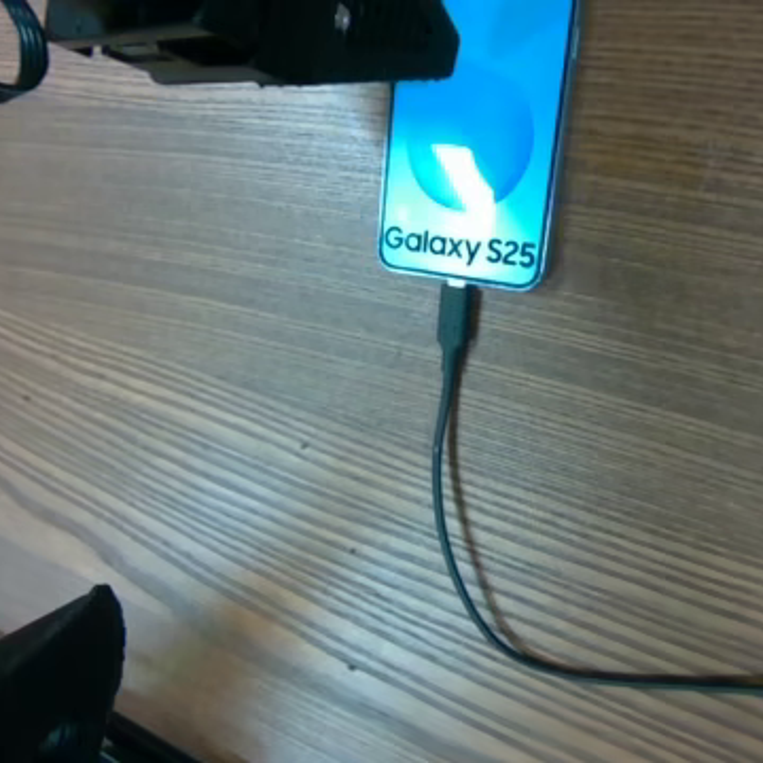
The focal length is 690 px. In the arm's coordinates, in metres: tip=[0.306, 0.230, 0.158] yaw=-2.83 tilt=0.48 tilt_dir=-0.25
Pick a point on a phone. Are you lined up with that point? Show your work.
Phone: pixel (477, 123)
Where the gripper would land: (646, 401)
Error right in the picture ~ -0.064 m
Error up in the picture ~ 0.098 m
Picture right, in the arm's axes = (cos(yaw), sin(yaw)) = (cos(-2.83), sin(-2.83)) = (-0.952, -0.307)
Picture up, in the arm's axes = (-sin(yaw), cos(yaw)) = (0.307, -0.952)
Move = error right * picture right + error up * picture up = -0.064 * (-0.952, -0.307) + 0.098 * (0.307, -0.952) = (0.091, -0.074) m
Goal = tip + move = (0.306, 0.230) + (0.091, -0.074) = (0.397, 0.156) m
Length of the move = sqrt(0.091**2 + (-0.074)**2) = 0.117 m
Lined up (within 0.02 m)? 0.117 >= 0.02, so no
